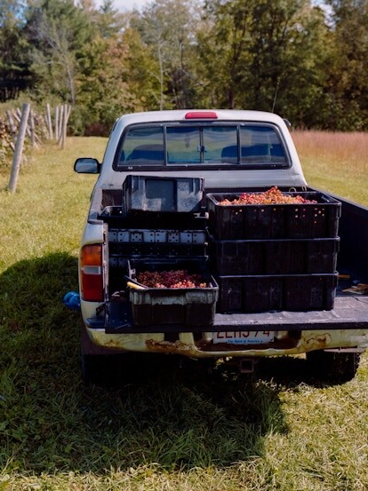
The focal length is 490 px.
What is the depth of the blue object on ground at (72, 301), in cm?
367.8
